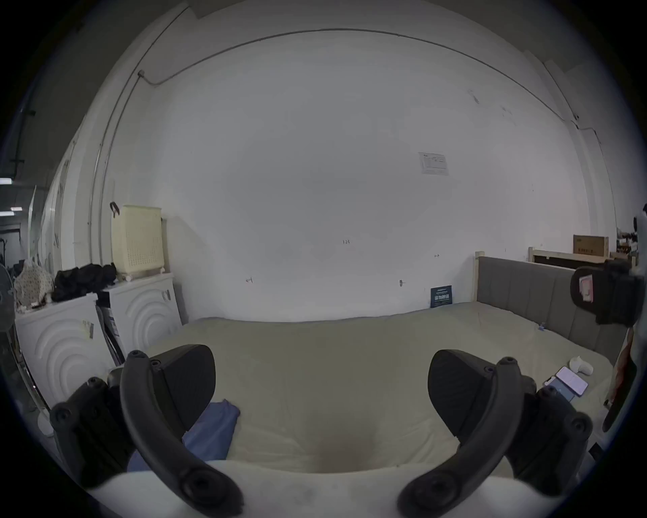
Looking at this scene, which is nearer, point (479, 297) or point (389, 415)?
point (389, 415)

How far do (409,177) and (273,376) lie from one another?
51.87 inches

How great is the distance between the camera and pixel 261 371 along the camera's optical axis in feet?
2.035

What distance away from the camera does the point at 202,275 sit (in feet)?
3.945

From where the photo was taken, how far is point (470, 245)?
3.662 ft

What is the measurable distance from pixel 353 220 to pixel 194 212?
112.6 centimetres

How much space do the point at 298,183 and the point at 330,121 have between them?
1.669ft

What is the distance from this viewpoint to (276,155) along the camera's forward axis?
110.4 centimetres

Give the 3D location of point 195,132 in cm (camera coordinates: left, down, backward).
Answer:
(103.8, -103.4, -108.7)

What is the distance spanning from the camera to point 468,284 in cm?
113.4

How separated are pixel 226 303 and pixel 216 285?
0.466ft

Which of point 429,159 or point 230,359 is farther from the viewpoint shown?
point 429,159

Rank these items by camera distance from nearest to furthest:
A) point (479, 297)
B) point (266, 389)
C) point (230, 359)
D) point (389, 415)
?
point (389, 415) → point (266, 389) → point (230, 359) → point (479, 297)

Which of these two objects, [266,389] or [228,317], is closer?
[266,389]

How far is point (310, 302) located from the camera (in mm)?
1179

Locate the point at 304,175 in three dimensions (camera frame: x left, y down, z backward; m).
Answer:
(0.122, -0.525, -1.114)

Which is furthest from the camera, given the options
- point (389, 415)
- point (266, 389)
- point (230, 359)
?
point (230, 359)

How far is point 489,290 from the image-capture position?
90.5 centimetres

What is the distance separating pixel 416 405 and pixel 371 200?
1.061 meters

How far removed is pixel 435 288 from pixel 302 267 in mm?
898

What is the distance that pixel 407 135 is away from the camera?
106.8 centimetres

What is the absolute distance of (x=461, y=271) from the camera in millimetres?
1133

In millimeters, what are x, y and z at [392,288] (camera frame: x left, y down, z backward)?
(-437, 182, -1159)
